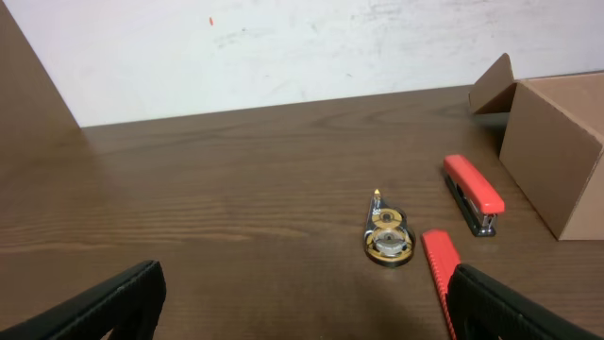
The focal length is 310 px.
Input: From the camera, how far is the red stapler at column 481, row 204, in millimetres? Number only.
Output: 265
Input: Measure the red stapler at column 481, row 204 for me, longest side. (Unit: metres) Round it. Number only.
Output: 0.09
